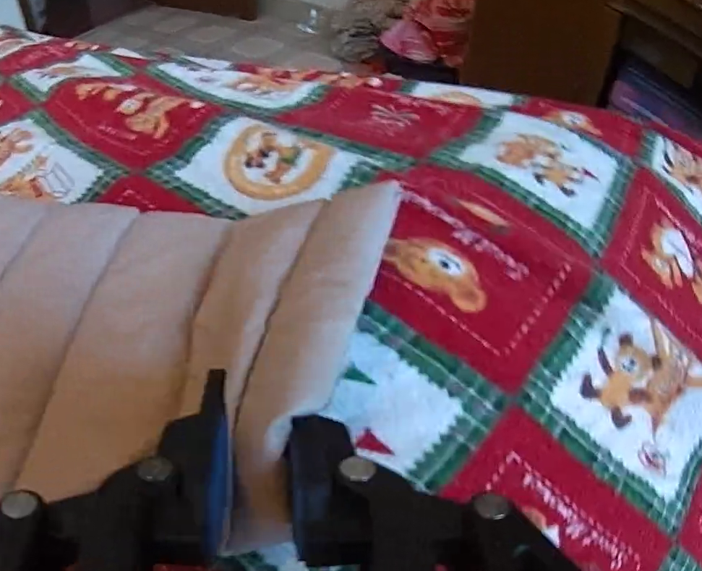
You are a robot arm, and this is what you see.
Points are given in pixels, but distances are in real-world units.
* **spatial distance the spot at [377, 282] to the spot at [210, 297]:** 59 mm
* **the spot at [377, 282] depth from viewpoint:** 161 mm
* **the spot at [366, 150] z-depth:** 219 mm
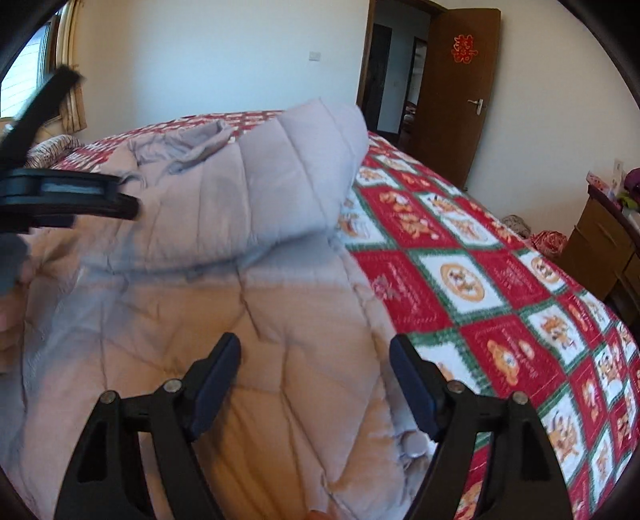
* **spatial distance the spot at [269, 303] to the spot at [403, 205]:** 259 mm
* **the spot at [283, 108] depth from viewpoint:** 1763 mm
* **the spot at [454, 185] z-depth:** 1864 mm
